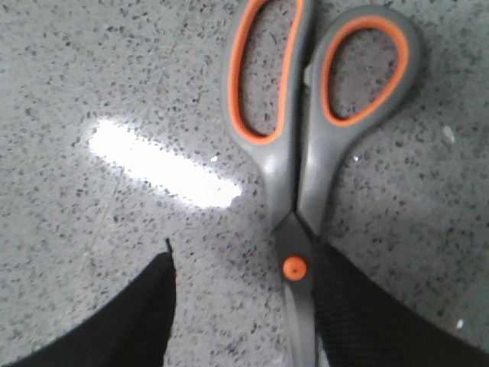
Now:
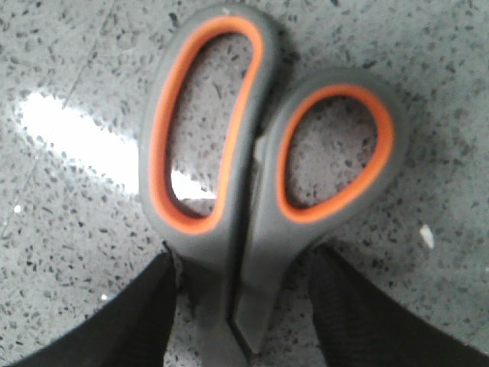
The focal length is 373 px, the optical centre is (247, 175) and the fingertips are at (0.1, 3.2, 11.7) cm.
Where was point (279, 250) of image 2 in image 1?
[328, 149]
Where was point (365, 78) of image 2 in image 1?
[383, 11]
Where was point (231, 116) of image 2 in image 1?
[285, 56]
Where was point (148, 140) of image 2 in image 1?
[226, 78]
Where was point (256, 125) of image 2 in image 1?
[303, 57]
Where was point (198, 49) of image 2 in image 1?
[257, 9]
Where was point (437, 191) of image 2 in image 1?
[453, 96]
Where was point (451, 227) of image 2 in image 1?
[468, 124]
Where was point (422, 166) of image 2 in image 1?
[438, 77]
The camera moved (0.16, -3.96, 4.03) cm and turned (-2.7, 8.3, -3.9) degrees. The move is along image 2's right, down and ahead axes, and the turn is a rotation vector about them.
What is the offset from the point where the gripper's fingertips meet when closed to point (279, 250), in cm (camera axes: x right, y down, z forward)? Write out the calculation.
In image 1: (328, 149)
Lens distortion: small
Corrected for the turn = (328, 149) rotated by (2.7, -8.3, 3.9) degrees = (275, 136)
Shift in y = 136 − 250 = -114 px
Pixels from centre = 136 − 175 = -39 px
Depth = (focal length × move down − pixels from centre × move ahead) / shift = (373 × (-3.96) − (-39) × 4.03) / (-114) = (-1477.08 − (-157.17)) / (-114) = -1319.91 / (-114) = 11.6 cm
Right of the camera = (x − centre x) × depth / focal length = (279 − 247) × 11.6 / 373 = 1.0 cm
Down from the camera = (y − centre y) × depth / focal length = (250 − 175) × 11.6 / 373 = 2.3 cm
From the fingertips = (right, down, depth) − fingertips = (1.0, 2.3, 11.6) − (0.1, 3.2, 11.7) = (0.9, -0.9, -0.1) cm
Between the fingers? yes
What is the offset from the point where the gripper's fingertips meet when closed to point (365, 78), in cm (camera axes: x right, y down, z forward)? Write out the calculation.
In image 1: (383, 11)
Lens distortion: small
Corrected for the turn = (383, 11) rotated by (2.7, -8.3, 3.9) degrees = (338, 5)
Shift in y = 5 − 78 = -73 px
Pixels from centre = 5 − 175 = -170 px
Depth = (focal length × move down − pixels from centre × move ahead) / shift = (373 × (-3.96) − (-170) × 4.03) / (-73) = (-1477.08 − (-685.1)) / (-73) = -791.98 / (-73) = 10.8 cm
Right of the camera = (x − centre x) × depth / focal length = (365 − 247) × 10.8 / 373 = 3.4 cm
Down from the camera = (y − centre y) × depth / focal length = (78 − 175) × 10.8 / 373 = -2.8 cm
From the fingertips = (right, down, depth) − fingertips = (3.4, -2.8, 10.8) − (0.1, 3.2, 11.7) = (3.3, -6.0, -0.9) cm
Between the fingers? no
